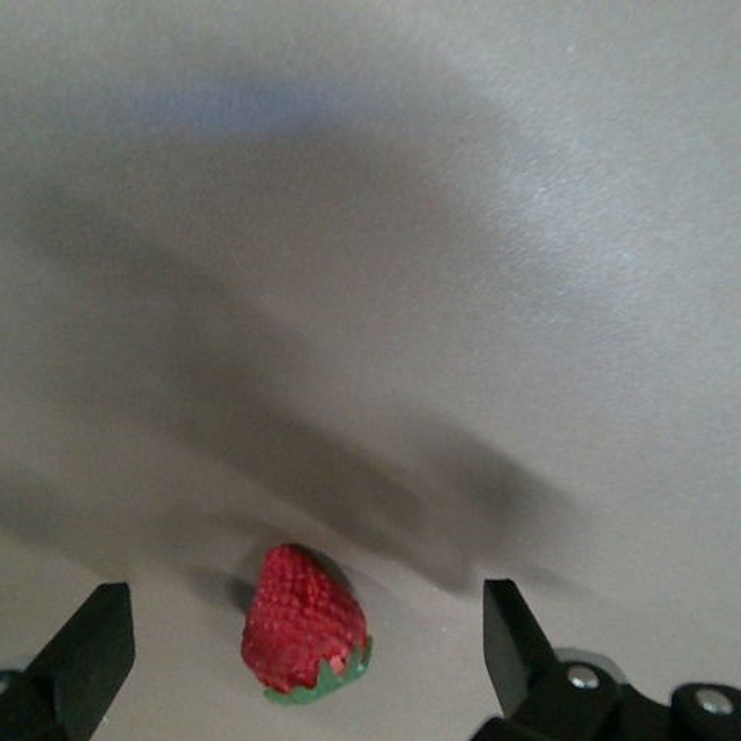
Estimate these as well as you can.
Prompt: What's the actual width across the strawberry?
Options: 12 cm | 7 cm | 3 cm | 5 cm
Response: 3 cm

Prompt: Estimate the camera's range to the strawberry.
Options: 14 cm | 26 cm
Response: 14 cm

